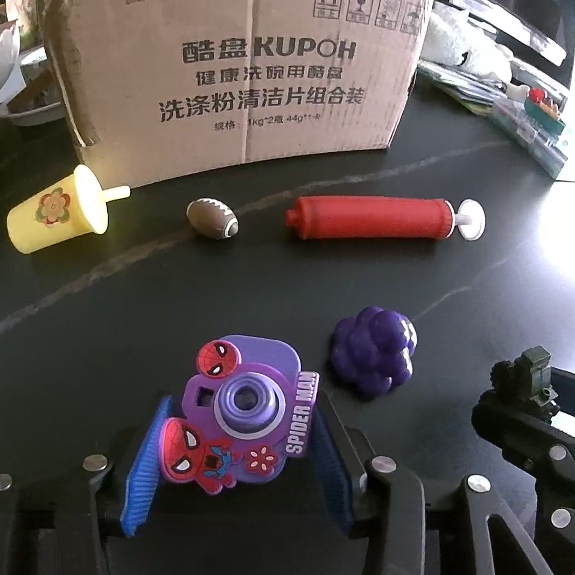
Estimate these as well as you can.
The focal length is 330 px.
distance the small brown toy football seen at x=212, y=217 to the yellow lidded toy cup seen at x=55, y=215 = 87 mm
